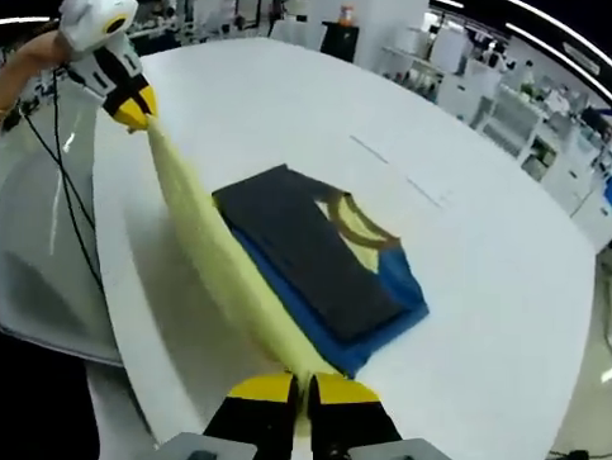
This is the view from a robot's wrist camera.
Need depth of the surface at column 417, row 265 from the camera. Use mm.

379

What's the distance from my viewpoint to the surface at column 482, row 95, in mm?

1686

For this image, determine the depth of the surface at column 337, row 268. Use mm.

349

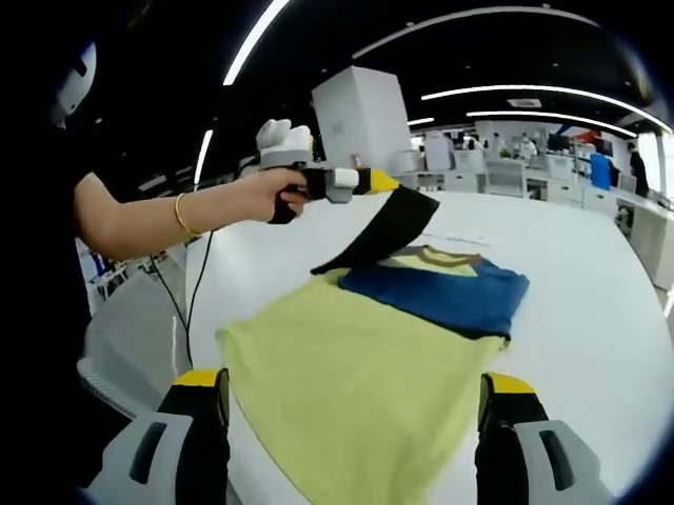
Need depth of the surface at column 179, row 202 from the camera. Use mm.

198

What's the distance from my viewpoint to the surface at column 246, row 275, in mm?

555

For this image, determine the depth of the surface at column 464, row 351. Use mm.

210

